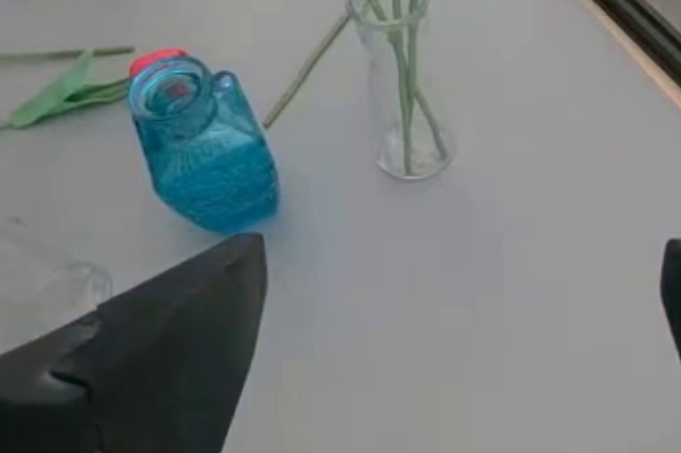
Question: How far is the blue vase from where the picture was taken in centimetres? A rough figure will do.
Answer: 35

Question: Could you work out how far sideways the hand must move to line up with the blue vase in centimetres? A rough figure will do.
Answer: left by 12

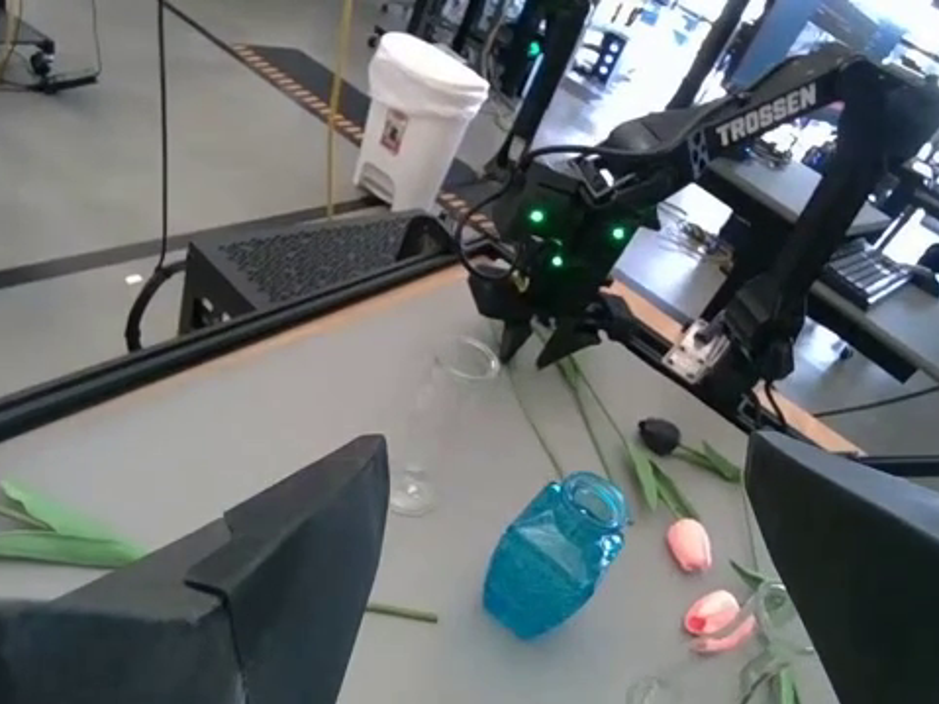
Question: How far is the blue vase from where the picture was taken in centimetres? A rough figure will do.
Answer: 39

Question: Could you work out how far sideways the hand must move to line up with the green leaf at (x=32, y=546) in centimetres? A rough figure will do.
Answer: left by 28

